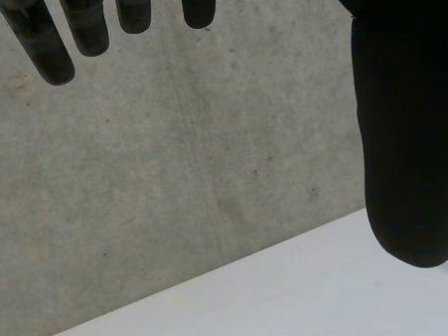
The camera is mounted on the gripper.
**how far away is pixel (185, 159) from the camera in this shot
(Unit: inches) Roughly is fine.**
28 inches.

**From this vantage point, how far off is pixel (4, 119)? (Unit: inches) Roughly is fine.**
23 inches.

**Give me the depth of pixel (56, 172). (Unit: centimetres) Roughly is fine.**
63 centimetres.

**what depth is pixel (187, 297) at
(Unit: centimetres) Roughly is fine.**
65 centimetres.

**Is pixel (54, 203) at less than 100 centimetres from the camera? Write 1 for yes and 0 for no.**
1

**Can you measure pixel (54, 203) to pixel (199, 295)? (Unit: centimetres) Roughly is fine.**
29 centimetres.

